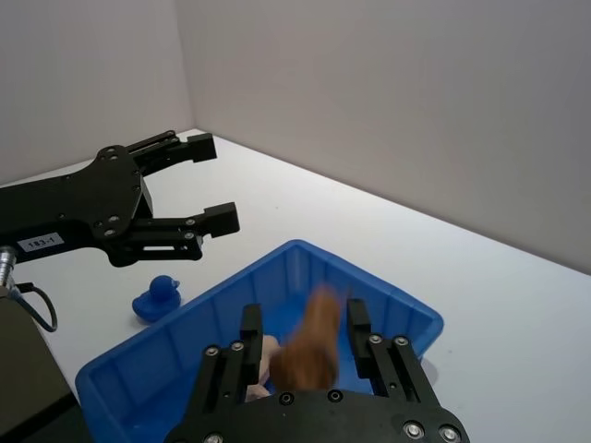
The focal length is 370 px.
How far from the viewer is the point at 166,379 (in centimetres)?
32.7

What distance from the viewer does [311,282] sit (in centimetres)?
40.4

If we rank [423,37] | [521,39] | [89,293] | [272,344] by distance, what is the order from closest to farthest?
1. [272,344]
2. [521,39]
3. [89,293]
4. [423,37]

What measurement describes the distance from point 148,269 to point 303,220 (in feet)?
0.766

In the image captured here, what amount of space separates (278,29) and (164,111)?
38.6cm

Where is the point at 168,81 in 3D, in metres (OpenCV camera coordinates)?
(-0.298, -0.334, 0.859)

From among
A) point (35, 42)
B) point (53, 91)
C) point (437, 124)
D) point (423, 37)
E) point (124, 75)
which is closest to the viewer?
point (423, 37)

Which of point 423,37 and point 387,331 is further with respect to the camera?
point 423,37

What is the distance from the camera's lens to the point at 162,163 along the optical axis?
261mm

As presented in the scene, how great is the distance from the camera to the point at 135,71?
2.624 feet

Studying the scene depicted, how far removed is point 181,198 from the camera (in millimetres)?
631

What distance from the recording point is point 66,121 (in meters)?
0.749

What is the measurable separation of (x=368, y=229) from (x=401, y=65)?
0.236 m

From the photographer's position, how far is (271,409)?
0.108 metres

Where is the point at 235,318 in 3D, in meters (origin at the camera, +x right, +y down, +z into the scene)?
(-0.058, 0.098, 0.366)

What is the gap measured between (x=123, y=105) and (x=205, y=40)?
23.5 cm

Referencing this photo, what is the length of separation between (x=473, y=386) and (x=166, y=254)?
0.960 feet

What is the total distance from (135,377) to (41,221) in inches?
6.59

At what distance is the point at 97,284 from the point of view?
451 millimetres

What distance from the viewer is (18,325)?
3.127 feet

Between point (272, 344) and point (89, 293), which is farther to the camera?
point (89, 293)

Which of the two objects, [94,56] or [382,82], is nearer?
[382,82]

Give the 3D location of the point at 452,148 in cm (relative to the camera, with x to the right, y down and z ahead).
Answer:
(21.9, -10.3, 50.2)
